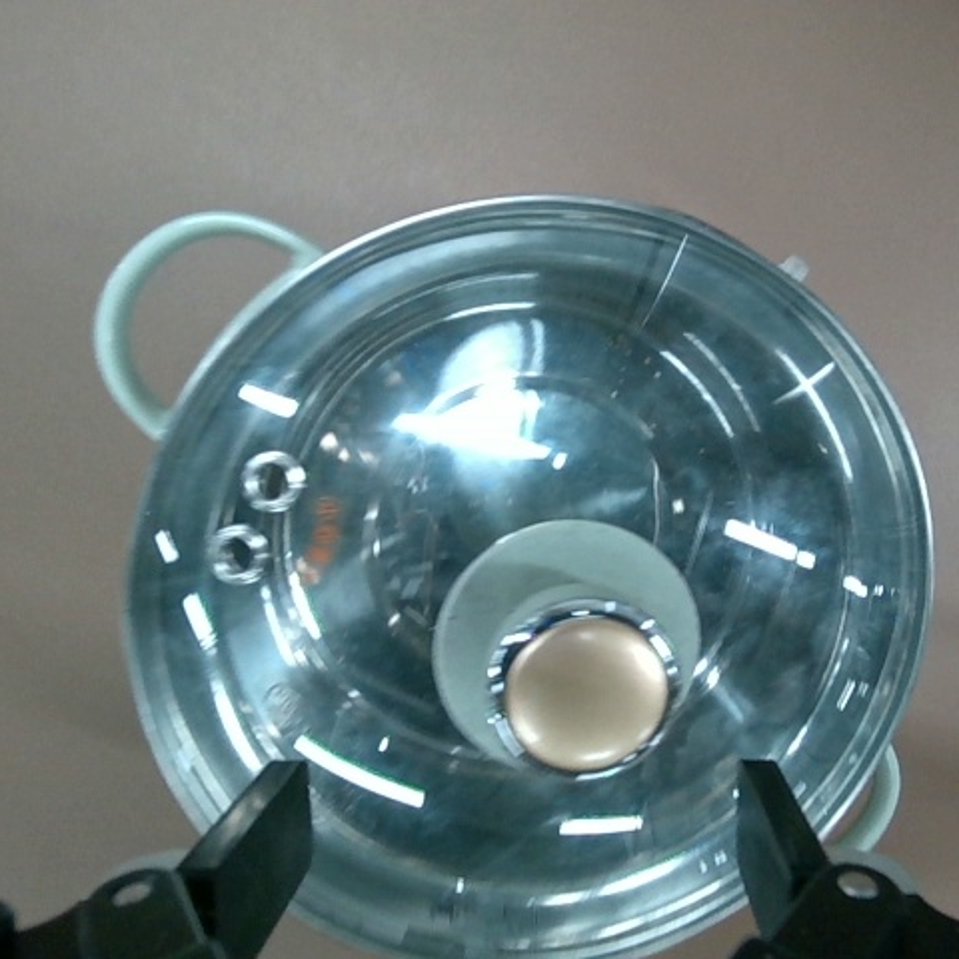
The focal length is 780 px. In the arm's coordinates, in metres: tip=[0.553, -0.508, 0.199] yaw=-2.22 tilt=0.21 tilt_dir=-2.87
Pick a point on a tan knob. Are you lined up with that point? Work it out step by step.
Tan knob: pixel (584, 696)
Where the gripper would land: (520, 758)
Offset right in the picture ≈ 0.015 m
Offset up in the picture ≈ 0.014 m
Picture right, in the arm's axes = (cos(yaw), sin(yaw)) = (cos(-2.22), sin(-2.22)) = (-0.605, -0.797)
Picture up, in the arm's axes = (-sin(yaw), cos(yaw)) = (0.797, -0.605)
Move = offset right × picture right + offset up × picture up = 0.015 × (-0.605, -0.797) + 0.014 × (0.797, -0.605) = (0.002, -0.020) m
Goal = tip + move = (0.553, -0.508) + (0.002, -0.020) = (0.555, -0.528) m
Length of the move = √(0.002² + (-0.020)²) = 0.02010 m
Lined up (within 0.02 m)? 0.02010 ≥ 0.02, so no
